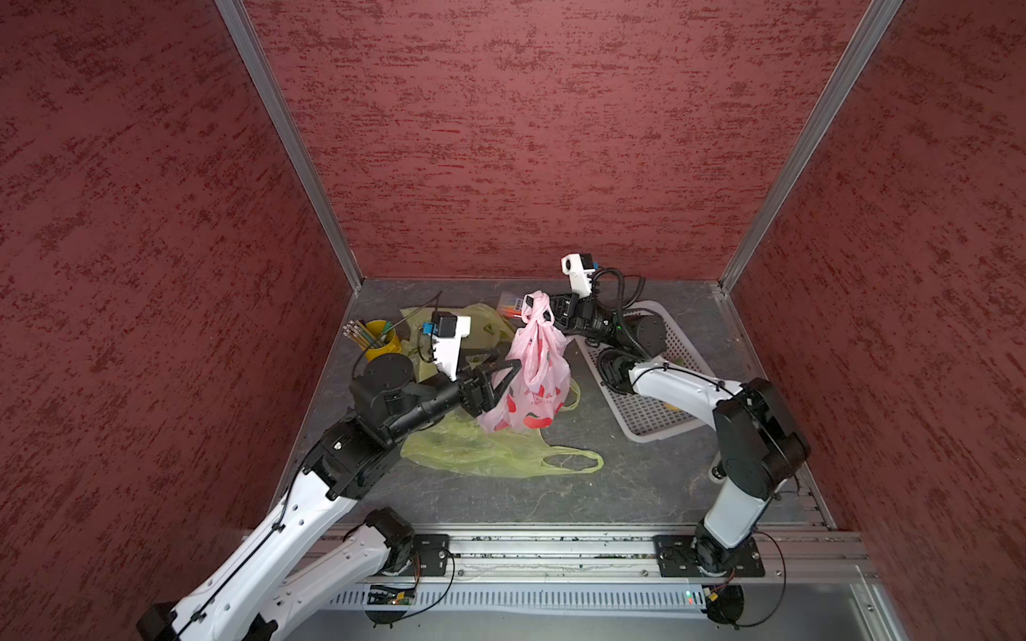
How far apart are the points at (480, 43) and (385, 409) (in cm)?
71.7
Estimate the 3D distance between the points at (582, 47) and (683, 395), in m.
0.69
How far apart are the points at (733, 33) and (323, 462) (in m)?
1.01
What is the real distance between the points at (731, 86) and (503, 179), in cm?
53.9
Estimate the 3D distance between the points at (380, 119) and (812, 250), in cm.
104.8
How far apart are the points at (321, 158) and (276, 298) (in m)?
0.36
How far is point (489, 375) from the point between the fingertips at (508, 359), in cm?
8.2
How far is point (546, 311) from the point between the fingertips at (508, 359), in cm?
9.7
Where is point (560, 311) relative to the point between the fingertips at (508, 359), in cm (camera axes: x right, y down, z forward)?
8.5, -7.7, 3.2
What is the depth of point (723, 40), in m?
0.76
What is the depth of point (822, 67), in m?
0.80
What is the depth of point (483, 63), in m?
0.78
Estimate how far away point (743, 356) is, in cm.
110.0
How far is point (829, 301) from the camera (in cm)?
85.8
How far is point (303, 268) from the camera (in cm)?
97.6
